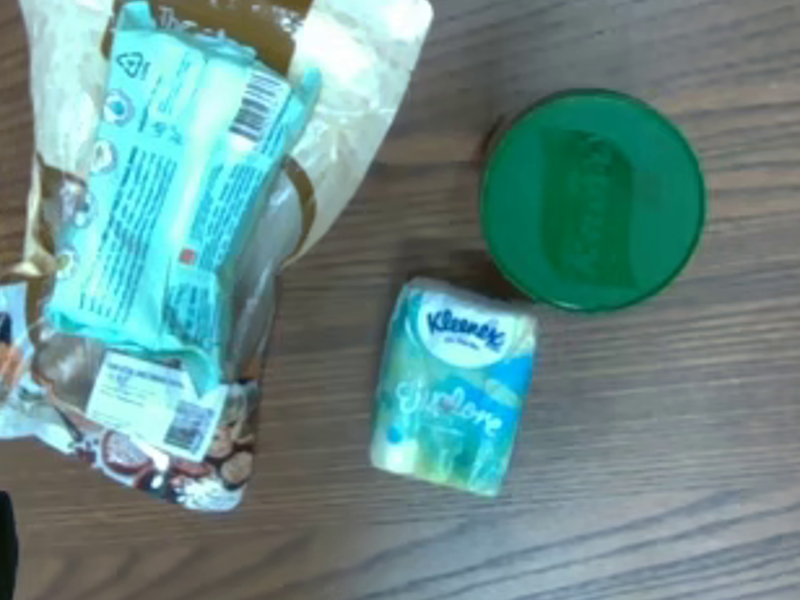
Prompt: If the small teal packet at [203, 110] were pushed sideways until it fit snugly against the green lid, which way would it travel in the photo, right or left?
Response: right

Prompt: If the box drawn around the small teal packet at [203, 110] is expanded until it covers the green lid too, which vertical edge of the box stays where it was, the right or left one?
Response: left

